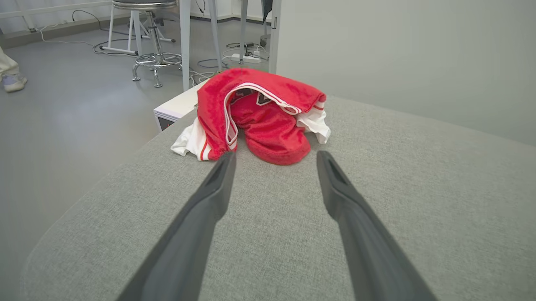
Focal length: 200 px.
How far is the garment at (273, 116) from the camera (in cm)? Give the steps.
Real size ~ 17.9 cm
Opposite edges: (197, 113), (323, 119)
Size in the image = sqrt((323 - 197)**2 + (119 - 113)**2) = 126 px
Distance = focal length * real size / size in the image = 200 * 17.9 / 126 = 28.4 cm
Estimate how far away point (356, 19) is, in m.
0.54
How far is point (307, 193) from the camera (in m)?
0.23
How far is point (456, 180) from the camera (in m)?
0.25
